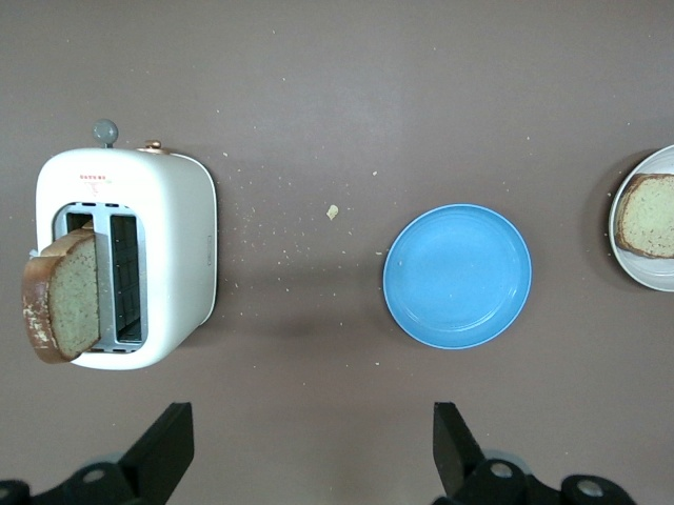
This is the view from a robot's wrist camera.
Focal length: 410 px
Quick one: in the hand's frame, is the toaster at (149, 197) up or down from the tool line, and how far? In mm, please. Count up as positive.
99
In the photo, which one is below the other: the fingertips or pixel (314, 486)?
pixel (314, 486)
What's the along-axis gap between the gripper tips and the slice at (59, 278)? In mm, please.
175
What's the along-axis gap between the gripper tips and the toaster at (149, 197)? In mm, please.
226
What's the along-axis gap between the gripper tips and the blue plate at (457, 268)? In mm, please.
397
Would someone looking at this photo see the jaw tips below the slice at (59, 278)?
yes
